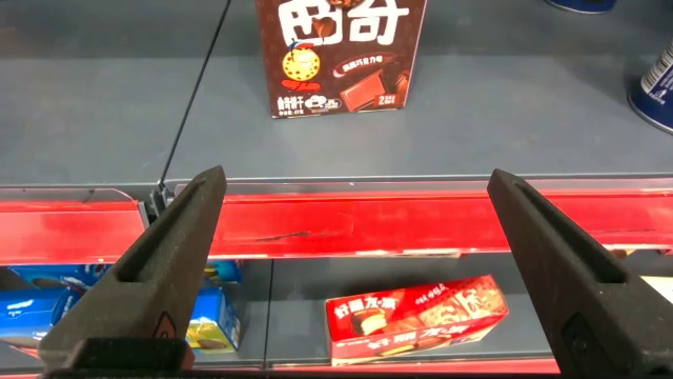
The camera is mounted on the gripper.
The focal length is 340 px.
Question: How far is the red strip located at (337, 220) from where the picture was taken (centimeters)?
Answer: around 21.2 cm

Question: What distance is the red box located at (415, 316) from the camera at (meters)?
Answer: around 0.462 m

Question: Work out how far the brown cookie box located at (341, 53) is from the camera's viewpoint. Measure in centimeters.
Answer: around 20.6 cm

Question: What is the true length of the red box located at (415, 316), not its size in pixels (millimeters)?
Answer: around 245 mm

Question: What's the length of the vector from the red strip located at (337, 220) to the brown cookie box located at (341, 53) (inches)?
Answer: around 4.0 in

